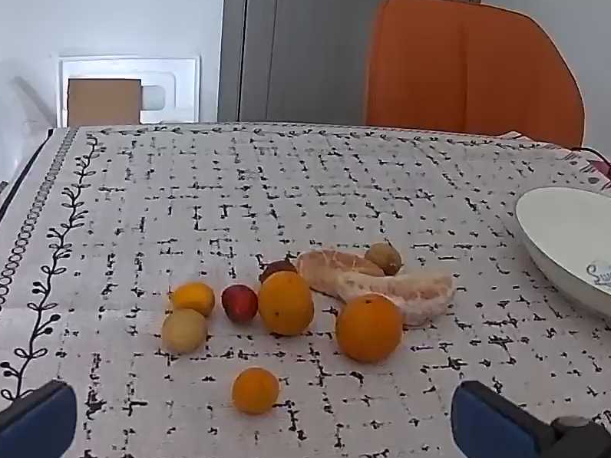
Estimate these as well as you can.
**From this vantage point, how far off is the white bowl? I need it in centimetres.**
47.5

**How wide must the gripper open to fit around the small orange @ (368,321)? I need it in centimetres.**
4.0

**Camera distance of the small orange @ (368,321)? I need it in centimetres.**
33.3

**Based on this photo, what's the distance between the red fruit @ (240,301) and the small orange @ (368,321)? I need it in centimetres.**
8.1

